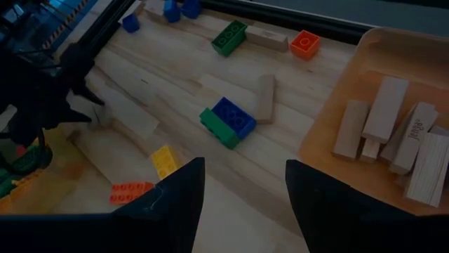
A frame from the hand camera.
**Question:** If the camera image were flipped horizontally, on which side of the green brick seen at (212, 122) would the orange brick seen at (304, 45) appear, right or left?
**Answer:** left

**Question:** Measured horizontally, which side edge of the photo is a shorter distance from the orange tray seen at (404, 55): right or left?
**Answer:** right

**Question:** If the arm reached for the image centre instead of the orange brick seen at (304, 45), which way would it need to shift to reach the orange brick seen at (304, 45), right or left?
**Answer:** right

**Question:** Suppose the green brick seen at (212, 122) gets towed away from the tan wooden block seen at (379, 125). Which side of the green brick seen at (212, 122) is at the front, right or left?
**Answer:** left

